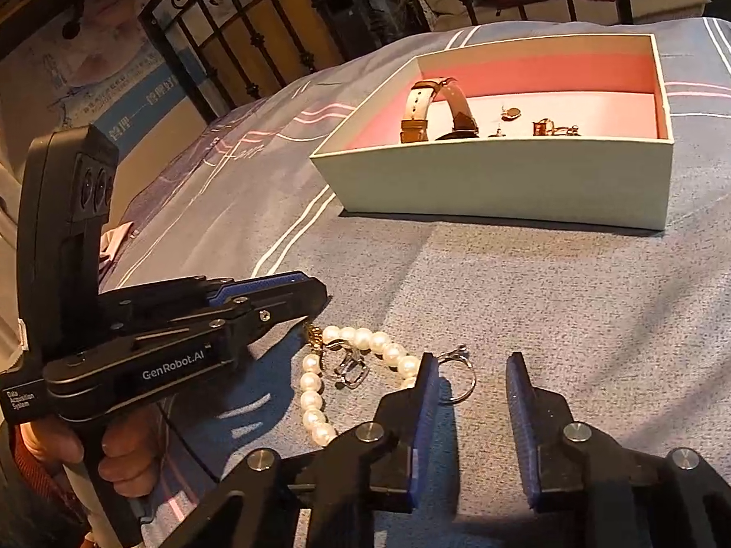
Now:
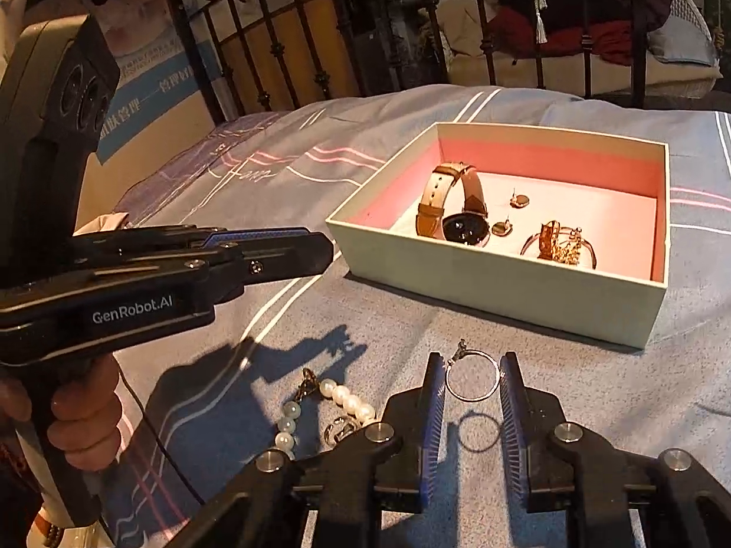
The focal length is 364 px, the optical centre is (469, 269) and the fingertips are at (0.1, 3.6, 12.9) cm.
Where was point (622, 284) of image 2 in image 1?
[625, 146]
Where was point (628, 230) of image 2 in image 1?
[625, 113]
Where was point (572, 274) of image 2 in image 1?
[570, 143]
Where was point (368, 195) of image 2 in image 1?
[353, 128]
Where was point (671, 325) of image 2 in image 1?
[690, 204]
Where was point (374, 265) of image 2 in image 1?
[364, 192]
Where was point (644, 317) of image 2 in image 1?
[657, 183]
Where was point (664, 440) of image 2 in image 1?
[705, 317]
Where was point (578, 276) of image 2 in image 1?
[577, 145]
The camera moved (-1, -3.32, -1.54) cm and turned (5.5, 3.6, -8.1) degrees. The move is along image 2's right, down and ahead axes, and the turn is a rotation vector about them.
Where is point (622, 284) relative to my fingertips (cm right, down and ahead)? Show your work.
Same point in image 1: (625, 146)
Lens distortion: too large to triangulate
Depth by eye ≈ 14.9 cm
Right of the camera ≈ 6.7 cm
Down from the camera ≈ 0.6 cm
From the fingertips = (right, down, depth) − fingertips = (6.7, 0.6, 14.9) − (0.1, 3.6, 12.9) = (6.6, -3.0, 2.0) cm
Between the fingers? no
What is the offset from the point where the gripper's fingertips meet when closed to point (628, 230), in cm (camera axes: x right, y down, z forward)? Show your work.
Same point in image 1: (625, 113)
Lens distortion: too large to triangulate
Depth by eye ≈ 23.9 cm
Right of the camera ≈ 11.2 cm
Down from the camera ≈ -2.7 cm
From the fingertips = (right, down, depth) − fingertips = (11.2, -2.7, 23.9) − (0.1, 3.6, 12.9) = (11.1, -6.3, 11.0) cm
Between the fingers? no
